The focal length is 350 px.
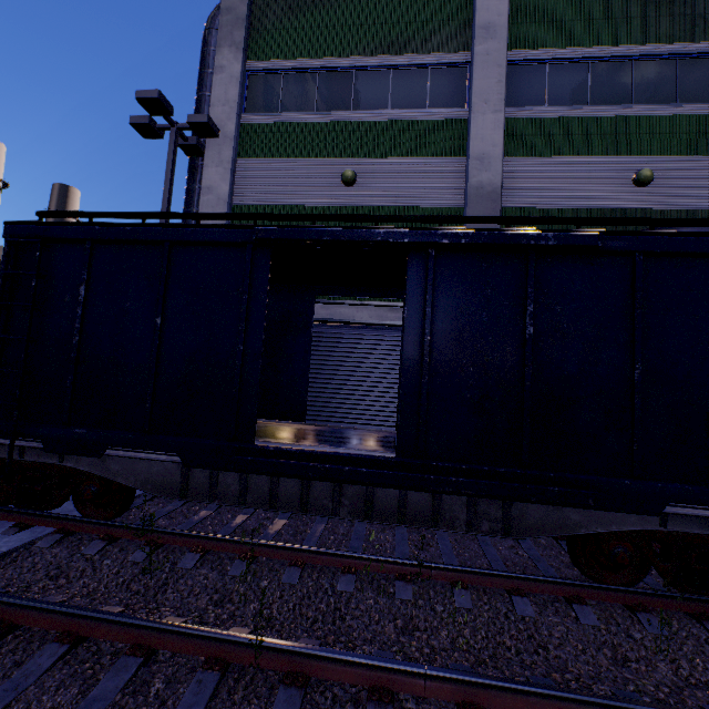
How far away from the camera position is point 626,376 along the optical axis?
180 inches

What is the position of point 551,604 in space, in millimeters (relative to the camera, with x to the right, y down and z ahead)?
(2561, 3254, 4617)

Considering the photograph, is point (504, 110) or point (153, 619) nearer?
point (153, 619)

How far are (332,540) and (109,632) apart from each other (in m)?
3.35

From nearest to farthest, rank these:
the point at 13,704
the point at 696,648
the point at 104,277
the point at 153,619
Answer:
the point at 13,704 < the point at 153,619 < the point at 696,648 < the point at 104,277

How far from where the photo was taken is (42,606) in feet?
11.9

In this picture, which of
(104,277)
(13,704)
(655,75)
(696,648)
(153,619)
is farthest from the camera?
(655,75)

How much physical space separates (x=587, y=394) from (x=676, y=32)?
40.9 feet

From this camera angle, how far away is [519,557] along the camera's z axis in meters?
5.92

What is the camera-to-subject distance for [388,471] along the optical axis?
466 cm

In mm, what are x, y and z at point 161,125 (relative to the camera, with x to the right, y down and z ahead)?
(-5696, -6740, 10445)

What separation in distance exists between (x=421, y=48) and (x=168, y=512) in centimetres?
1408

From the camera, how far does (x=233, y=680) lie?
317cm

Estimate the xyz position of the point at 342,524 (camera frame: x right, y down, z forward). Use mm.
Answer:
(-223, 3257, 6789)

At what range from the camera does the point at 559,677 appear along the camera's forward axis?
3531mm

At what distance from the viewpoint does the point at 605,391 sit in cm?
459

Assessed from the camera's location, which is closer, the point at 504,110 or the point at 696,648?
the point at 696,648

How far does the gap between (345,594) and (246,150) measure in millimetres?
12017

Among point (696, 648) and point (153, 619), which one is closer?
point (153, 619)

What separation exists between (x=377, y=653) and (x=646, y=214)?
1190cm

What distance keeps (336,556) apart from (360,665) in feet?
6.40

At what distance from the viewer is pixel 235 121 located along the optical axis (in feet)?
36.2

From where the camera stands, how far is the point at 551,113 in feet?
33.2
